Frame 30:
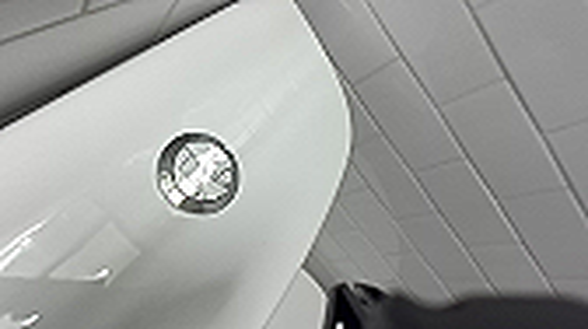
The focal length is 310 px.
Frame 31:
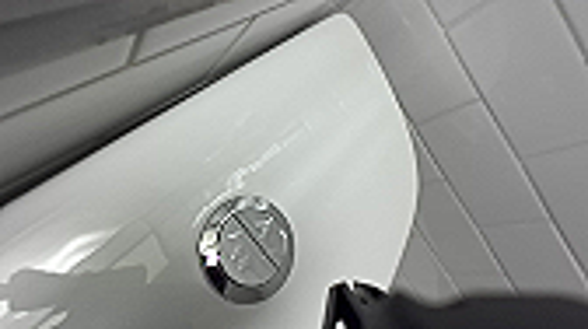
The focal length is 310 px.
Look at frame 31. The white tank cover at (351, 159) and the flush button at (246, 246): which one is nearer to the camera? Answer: the flush button
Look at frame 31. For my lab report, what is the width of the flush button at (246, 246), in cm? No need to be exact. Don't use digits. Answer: six centimetres
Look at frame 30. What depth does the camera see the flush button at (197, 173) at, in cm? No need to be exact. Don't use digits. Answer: twenty-one centimetres
